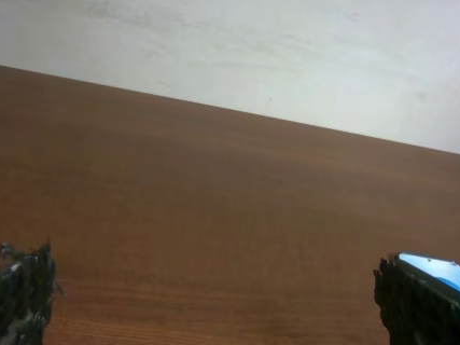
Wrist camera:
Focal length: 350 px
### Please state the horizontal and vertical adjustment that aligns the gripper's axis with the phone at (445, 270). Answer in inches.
right 9.3 in, down 8.0 in

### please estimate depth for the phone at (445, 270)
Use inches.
14.4 in

